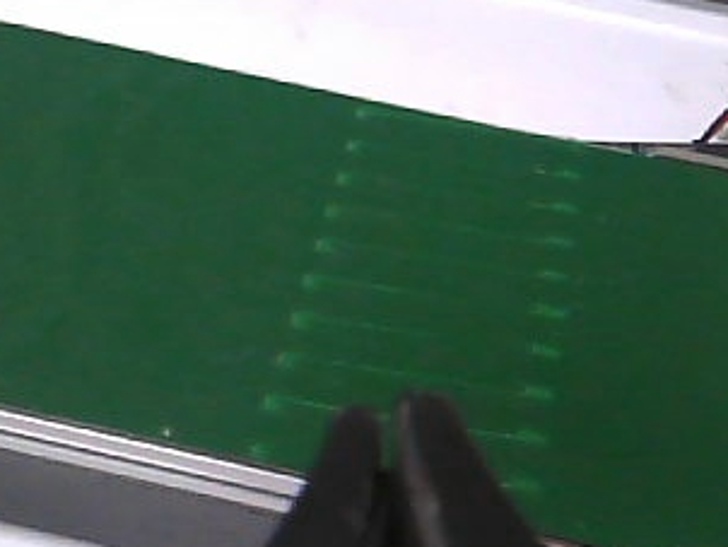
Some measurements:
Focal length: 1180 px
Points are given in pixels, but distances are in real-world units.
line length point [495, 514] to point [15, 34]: 367 mm
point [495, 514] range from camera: 92 mm
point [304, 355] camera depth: 341 mm
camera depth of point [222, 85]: 408 mm
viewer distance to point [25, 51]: 413 mm
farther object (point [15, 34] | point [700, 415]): point [15, 34]
